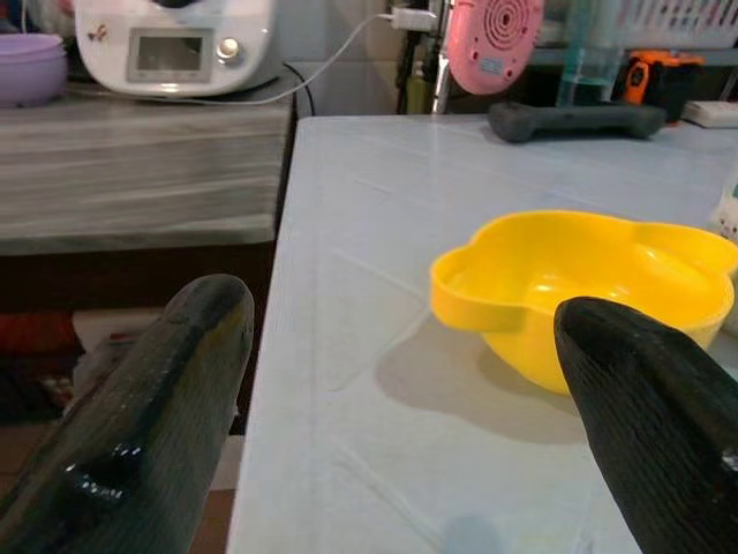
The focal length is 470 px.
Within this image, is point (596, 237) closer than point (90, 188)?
Yes

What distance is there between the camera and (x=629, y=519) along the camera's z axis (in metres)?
0.07

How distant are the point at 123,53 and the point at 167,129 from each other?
0.638ft

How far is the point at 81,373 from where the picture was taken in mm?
843

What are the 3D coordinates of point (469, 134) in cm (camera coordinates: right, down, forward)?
(11.8, -17.6, 58.5)

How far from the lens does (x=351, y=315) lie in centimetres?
26.9

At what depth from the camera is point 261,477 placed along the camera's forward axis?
181mm

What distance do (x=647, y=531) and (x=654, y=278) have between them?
205 millimetres

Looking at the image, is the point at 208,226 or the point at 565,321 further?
the point at 208,226

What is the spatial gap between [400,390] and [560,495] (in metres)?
0.08

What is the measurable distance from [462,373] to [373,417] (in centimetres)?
5.2

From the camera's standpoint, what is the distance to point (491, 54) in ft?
1.92

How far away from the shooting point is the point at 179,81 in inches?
26.39

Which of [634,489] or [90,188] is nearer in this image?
[634,489]

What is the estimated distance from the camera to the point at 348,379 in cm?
22.5

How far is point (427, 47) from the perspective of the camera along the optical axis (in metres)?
0.69

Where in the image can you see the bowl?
(577, 289)

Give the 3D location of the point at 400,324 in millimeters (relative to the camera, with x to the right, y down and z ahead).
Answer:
(14, 27, 260)
